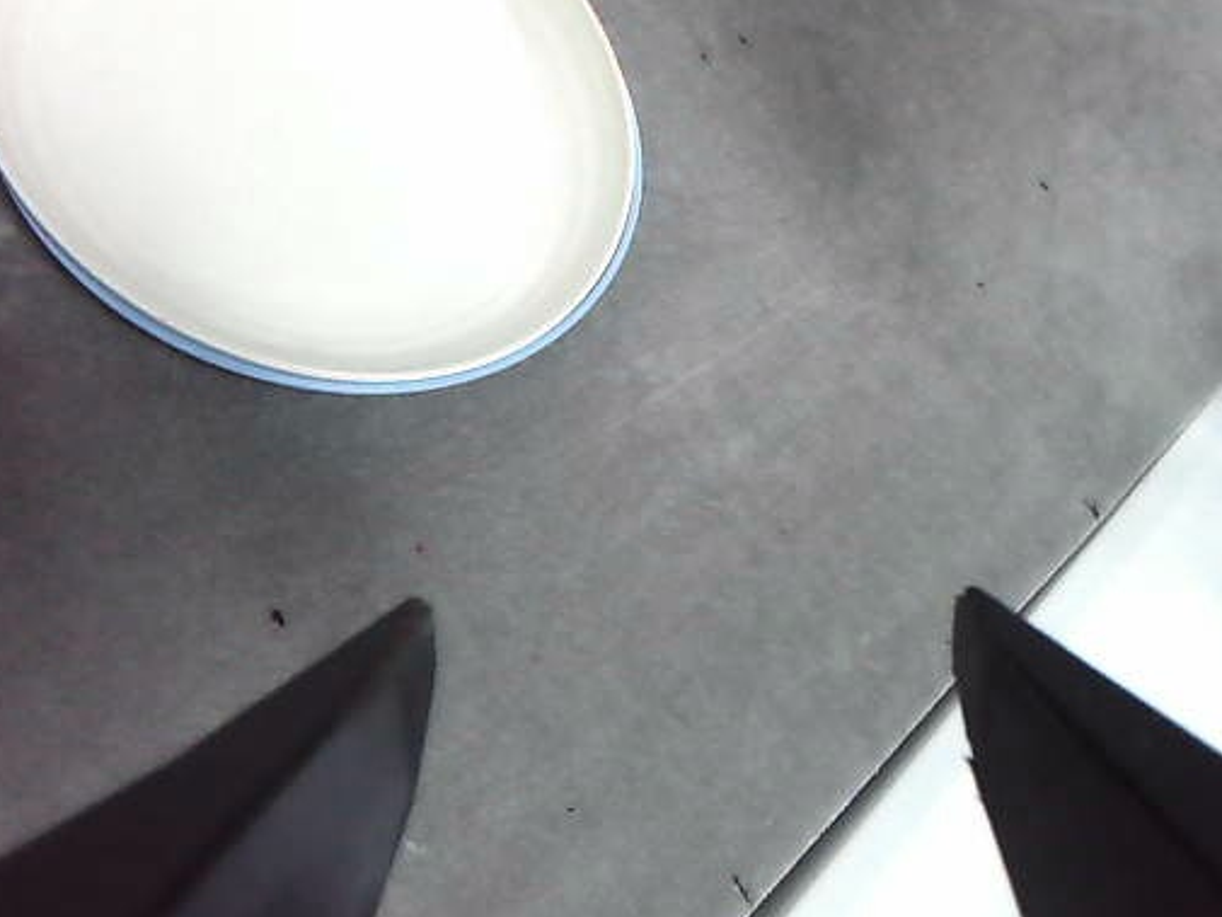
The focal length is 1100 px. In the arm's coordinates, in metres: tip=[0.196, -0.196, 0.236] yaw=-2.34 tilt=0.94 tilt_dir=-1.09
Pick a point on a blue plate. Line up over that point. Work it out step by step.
Blue plate: at (344, 378)
Where the gripper would land: (383, 839)
Offset right in the image ≈ -0.032 m
Offset up in the image ≈ 0.121 m
Image right, in the arm's axes = (cos(yaw), sin(yaw)) = (cos(-2.34), sin(-2.34)) = (-0.696, -0.718)
Image up, in the arm's axes = (-sin(yaw), cos(yaw)) = (0.718, -0.696)
Move = offset right × image right + offset up × image up = -0.032 × (-0.696, -0.718) + 0.121 × (0.718, -0.696) = (0.109, -0.061) m
New position = tip + move = (0.196, -0.196) + (0.109, -0.061) = (0.305, -0.257) m
Distance to move = √(0.109² + (-0.061)²) = 0.125 m
Lined up already (within 0.02 m)? 0.125 ≥ 0.02, so no
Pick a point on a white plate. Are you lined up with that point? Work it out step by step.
White plate: at (296, 81)
Where the gripper would land: (383, 839)
Offset right in the image ≈ -0.063 m
Offset up in the image ≈ 0.227 m
Image right, in the arm's axes = (cos(yaw), sin(yaw)) = (cos(-2.34), sin(-2.34)) = (-0.696, -0.718)
Image up, in the arm's axes = (-sin(yaw), cos(yaw)) = (0.718, -0.696)
Move = offset right × image right + offset up × image up = -0.063 × (-0.696, -0.718) + 0.227 × (0.718, -0.696) = (0.207, -0.113) m
New position = tip + move = (0.196, -0.196) + (0.207, -0.113) = (0.403, -0.309) m
Distance to move = √(0.207² + (-0.113)²) = 0.236 m
Lined up (within 0.02 m)? 0.236 ≥ 0.02, so no
